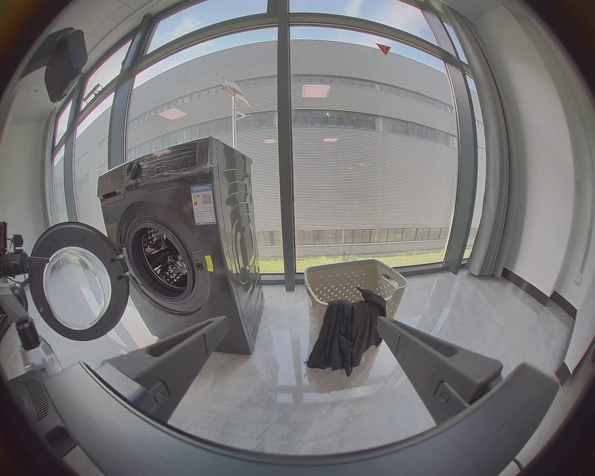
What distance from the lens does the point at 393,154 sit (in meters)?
0.950

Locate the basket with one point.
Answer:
(354, 288)

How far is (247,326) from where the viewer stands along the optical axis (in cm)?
59.4

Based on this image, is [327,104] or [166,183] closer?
[166,183]

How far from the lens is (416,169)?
98.4 cm

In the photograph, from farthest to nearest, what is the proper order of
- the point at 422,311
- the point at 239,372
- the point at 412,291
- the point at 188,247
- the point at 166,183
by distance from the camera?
the point at 412,291 → the point at 422,311 → the point at 239,372 → the point at 188,247 → the point at 166,183

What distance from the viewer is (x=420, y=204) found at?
1071 mm

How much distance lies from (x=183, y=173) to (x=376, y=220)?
115.8 centimetres

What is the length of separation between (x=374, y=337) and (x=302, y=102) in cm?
129.4

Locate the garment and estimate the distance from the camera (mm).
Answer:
(348,332), 471 mm

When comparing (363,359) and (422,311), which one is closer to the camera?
(363,359)

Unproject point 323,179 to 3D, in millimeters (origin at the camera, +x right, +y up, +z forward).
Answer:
(172, 380, 1012)

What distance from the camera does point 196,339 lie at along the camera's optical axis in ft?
0.212

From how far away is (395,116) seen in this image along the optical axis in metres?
0.852

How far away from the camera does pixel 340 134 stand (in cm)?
91.3

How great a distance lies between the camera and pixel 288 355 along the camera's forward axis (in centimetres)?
62.5

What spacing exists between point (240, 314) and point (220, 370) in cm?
31.8

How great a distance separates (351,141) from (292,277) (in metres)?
0.992

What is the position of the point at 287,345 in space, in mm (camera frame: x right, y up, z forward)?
(-51, -517, 682)
